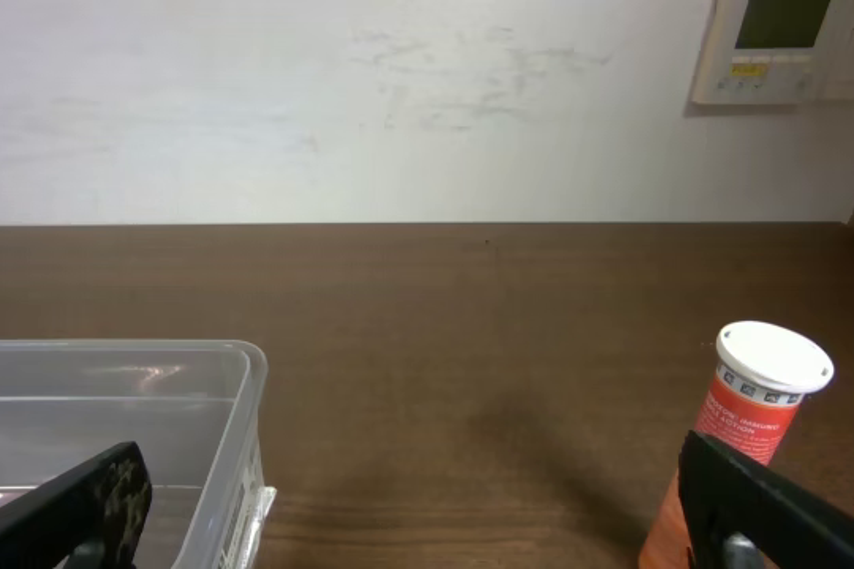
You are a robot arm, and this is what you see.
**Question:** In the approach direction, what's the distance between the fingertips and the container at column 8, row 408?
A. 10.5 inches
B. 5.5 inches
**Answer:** B

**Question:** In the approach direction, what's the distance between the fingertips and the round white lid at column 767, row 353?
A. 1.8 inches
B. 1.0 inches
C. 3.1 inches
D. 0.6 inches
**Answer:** C

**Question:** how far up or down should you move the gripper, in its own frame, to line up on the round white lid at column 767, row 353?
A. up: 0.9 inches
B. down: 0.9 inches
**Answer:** B

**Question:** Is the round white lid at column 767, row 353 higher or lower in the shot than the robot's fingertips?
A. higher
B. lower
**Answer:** A

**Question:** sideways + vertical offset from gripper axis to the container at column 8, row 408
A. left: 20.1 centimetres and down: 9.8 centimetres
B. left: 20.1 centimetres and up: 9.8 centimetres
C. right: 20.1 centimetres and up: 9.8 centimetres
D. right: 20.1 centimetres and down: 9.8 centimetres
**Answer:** A

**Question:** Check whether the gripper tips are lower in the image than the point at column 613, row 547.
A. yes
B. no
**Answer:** B

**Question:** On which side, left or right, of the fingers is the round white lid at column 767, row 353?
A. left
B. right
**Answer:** B

